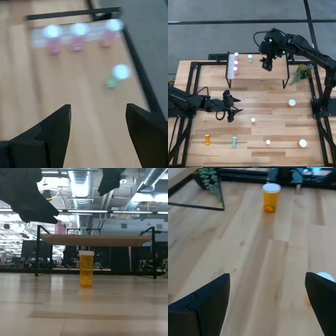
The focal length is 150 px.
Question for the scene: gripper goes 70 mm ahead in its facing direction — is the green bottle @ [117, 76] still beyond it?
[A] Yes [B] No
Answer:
A
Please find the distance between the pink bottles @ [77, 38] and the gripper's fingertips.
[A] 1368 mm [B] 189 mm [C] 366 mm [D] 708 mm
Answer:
B
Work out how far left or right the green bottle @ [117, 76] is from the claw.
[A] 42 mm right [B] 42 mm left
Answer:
A
